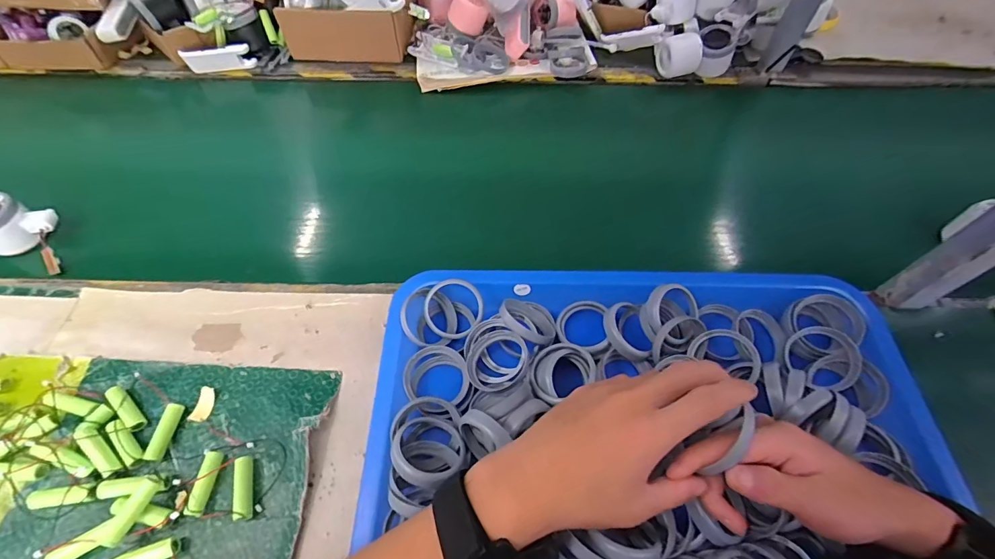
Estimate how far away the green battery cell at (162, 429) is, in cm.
39.1
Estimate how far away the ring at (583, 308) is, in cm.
42.6
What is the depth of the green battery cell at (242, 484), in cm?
36.5
